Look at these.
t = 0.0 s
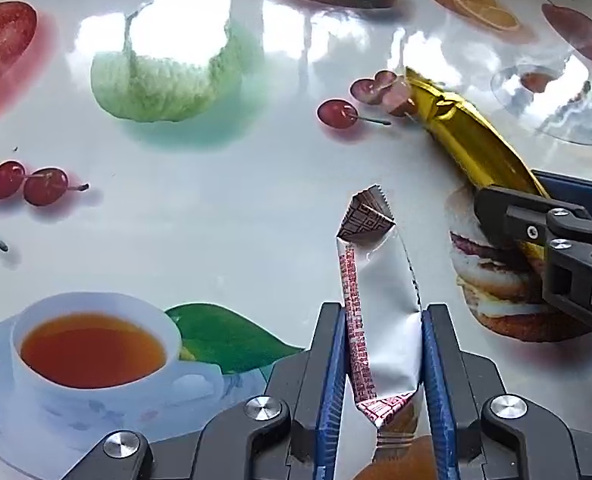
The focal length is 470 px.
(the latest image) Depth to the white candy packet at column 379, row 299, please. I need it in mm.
116

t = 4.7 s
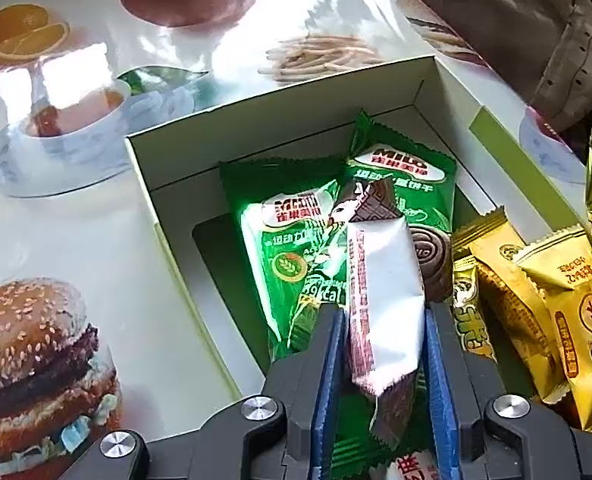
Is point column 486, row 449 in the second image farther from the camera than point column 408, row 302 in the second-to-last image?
No

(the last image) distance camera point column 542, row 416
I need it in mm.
72

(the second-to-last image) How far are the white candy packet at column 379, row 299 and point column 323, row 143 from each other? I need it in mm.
99

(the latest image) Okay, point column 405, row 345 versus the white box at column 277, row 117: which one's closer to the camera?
point column 405, row 345

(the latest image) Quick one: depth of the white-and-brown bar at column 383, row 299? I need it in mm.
116

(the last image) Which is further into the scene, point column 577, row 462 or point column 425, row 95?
point column 425, row 95

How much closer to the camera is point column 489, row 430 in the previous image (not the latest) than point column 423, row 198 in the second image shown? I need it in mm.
102

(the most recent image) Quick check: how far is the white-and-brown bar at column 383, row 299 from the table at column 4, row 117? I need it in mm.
205

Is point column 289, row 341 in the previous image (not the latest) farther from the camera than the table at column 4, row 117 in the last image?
No

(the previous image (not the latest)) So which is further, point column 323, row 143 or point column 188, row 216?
point column 323, row 143

